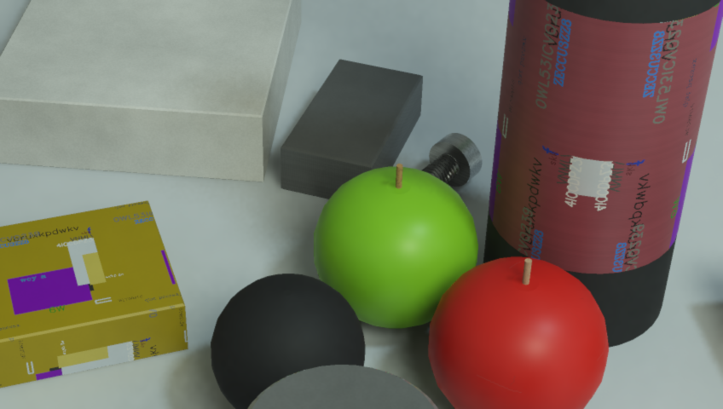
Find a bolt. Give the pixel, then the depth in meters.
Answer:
(454, 159), 0.635 meters

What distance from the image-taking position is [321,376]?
1.358 feet

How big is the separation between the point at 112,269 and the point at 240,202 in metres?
0.09

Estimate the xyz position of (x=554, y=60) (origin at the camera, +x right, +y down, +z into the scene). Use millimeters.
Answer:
(67, -50, 490)

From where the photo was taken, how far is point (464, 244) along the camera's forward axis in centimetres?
54.3

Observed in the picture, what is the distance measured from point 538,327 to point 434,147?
16.9 cm

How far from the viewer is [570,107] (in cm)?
49.6

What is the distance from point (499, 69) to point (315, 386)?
0.35m

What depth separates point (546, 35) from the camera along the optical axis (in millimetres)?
487

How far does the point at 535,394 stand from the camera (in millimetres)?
490

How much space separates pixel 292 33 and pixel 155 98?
11.4 centimetres

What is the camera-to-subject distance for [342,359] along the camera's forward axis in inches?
19.56

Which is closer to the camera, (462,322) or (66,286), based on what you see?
(462,322)

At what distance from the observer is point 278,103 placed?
680 mm

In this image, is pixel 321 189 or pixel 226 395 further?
pixel 321 189

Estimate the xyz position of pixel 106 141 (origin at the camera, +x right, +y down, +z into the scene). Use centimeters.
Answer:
(-11.6, -2.8, 63.8)

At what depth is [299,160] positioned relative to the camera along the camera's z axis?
0.63 metres

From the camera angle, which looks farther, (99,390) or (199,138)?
(199,138)

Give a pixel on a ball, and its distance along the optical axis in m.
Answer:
(281, 334), 0.490 m
